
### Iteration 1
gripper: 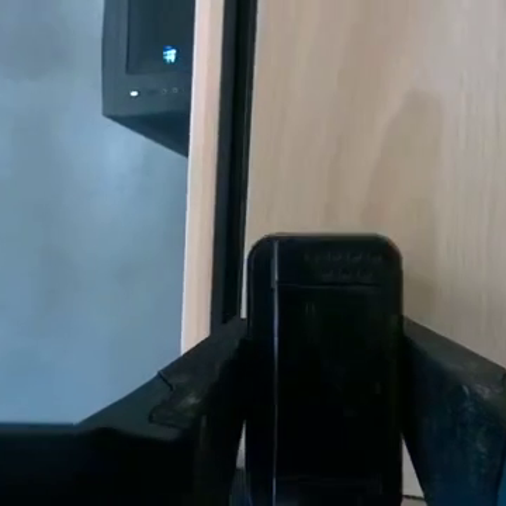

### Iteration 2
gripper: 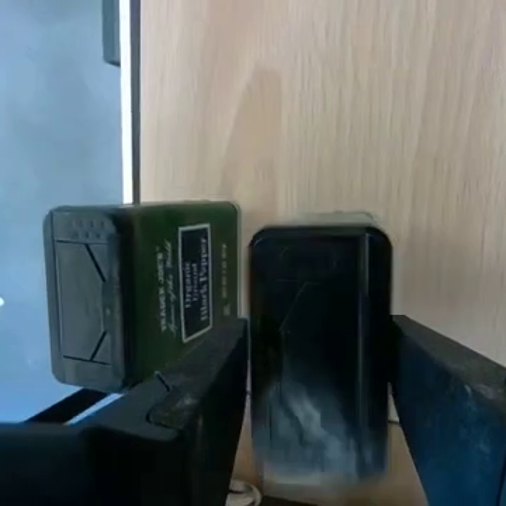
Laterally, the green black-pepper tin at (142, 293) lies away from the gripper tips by 5 centimetres left.

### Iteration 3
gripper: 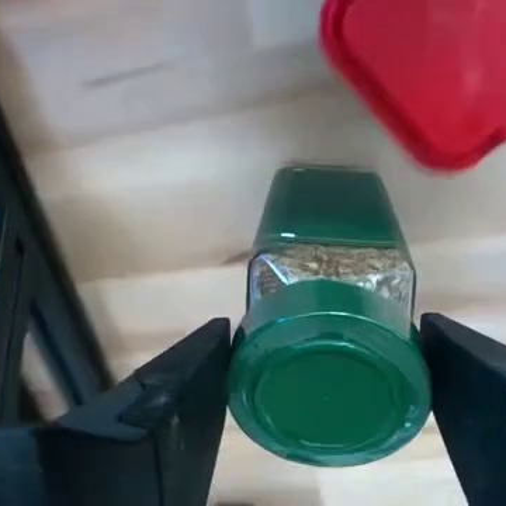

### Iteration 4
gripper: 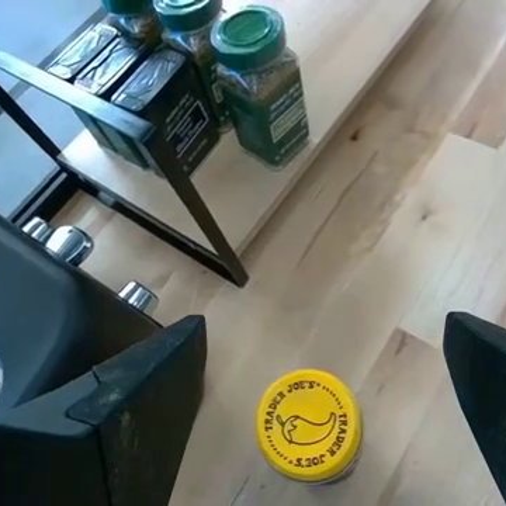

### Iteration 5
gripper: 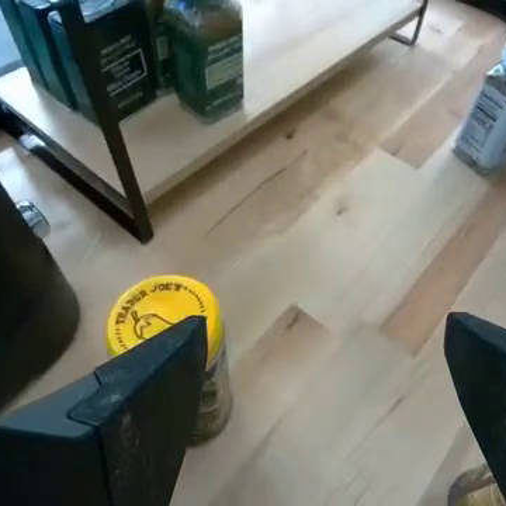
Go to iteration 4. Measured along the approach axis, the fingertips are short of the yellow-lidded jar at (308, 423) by 7 centimetres.

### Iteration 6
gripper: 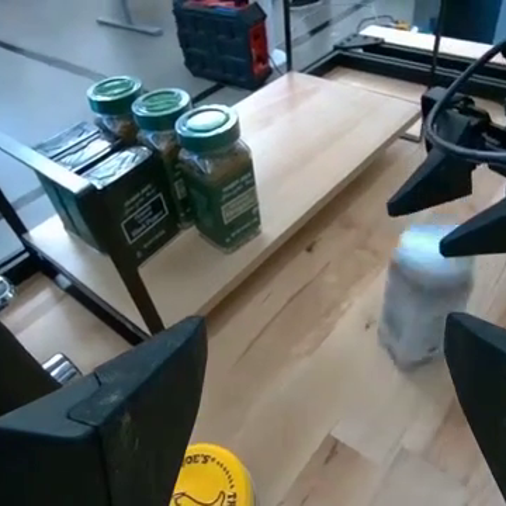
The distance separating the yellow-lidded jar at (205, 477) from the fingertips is 12 centimetres.
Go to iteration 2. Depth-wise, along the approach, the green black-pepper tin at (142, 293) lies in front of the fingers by 3 centimetres.
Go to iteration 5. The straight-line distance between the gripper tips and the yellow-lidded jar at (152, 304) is 11 centimetres.
